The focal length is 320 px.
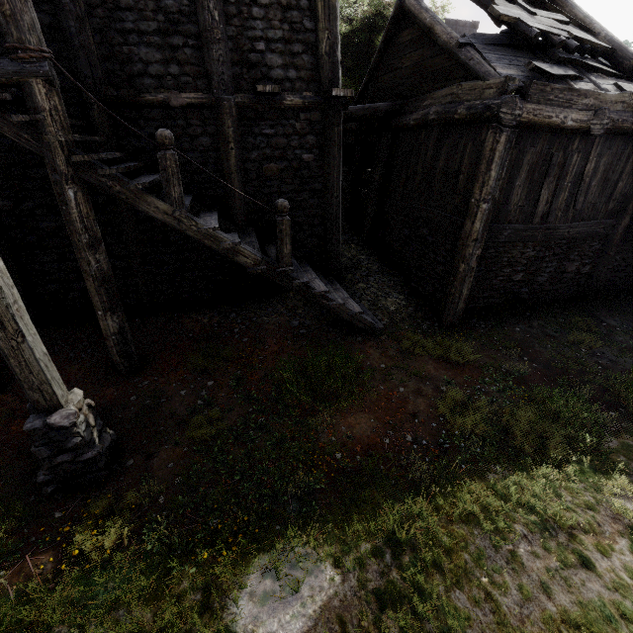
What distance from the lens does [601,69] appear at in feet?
25.4

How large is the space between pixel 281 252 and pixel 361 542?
16.4 feet

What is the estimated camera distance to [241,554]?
378 cm

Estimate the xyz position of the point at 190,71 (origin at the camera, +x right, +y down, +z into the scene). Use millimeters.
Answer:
(-2571, -4991, 6453)

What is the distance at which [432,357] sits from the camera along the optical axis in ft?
24.1

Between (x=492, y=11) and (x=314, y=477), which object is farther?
(x=492, y=11)

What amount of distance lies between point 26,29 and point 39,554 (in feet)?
21.6

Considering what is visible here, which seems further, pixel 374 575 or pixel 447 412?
pixel 447 412

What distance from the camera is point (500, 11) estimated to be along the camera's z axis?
6.77 metres

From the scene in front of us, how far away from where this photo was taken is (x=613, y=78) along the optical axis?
790 centimetres

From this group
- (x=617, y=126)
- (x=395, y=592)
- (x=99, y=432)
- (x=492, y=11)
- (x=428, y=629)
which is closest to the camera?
(x=428, y=629)

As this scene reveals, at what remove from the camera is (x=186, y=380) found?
21.4 feet

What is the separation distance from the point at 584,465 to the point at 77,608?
6.89 m

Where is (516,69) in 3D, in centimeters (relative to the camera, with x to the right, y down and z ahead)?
(445, -548, 703)

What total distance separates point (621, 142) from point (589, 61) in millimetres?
2100

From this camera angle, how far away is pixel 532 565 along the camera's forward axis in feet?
12.2

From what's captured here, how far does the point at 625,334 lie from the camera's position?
8250 millimetres

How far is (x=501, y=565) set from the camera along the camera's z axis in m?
3.70

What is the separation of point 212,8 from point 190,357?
22.4ft

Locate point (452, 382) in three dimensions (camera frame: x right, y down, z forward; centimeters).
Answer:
(284, 137, 661)

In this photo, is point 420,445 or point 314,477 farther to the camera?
point 420,445

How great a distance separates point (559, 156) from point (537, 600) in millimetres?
8519

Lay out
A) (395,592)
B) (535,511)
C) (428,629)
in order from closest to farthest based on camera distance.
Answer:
(428,629)
(395,592)
(535,511)
